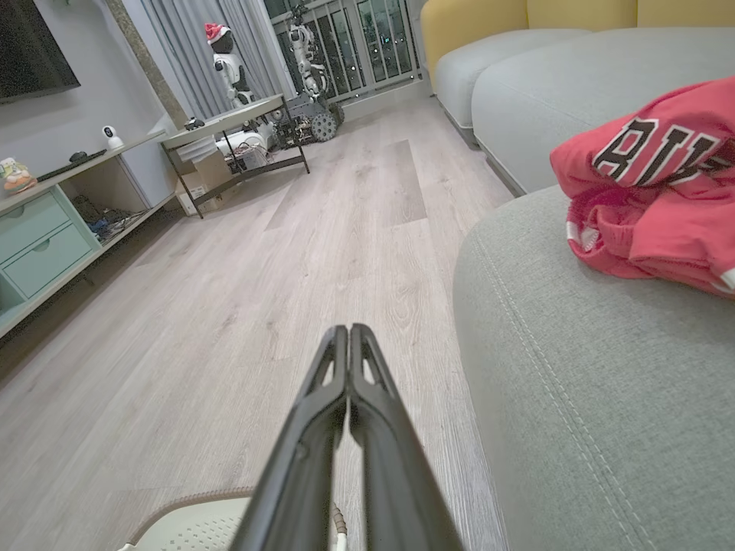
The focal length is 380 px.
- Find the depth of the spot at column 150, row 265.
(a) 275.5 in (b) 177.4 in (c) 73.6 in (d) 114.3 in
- (c)
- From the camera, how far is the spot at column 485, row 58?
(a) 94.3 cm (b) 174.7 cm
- (b)
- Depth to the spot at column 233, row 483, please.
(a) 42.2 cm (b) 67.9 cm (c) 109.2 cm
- (b)
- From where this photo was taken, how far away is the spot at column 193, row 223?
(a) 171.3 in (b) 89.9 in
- (b)
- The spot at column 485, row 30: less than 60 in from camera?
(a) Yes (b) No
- (b)
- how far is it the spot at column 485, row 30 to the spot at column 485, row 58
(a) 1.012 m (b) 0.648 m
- (a)
